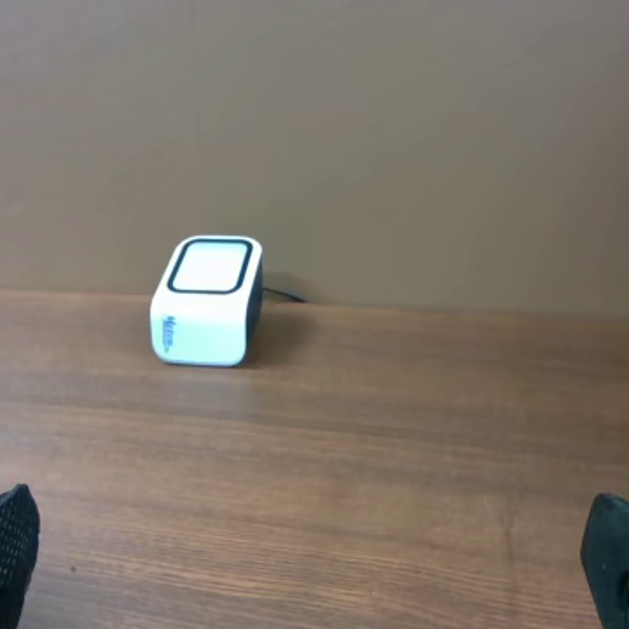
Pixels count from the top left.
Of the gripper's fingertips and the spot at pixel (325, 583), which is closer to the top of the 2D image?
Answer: The gripper's fingertips are closer to the top edge than the spot at pixel (325, 583).
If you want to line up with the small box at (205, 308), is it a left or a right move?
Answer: That's left.
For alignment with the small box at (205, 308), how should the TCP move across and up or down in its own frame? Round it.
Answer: Shift 4 in left and 5 in down.
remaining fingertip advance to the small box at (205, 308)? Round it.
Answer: Roughly 15 in ahead of the tips.
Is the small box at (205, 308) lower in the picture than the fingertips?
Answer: No.
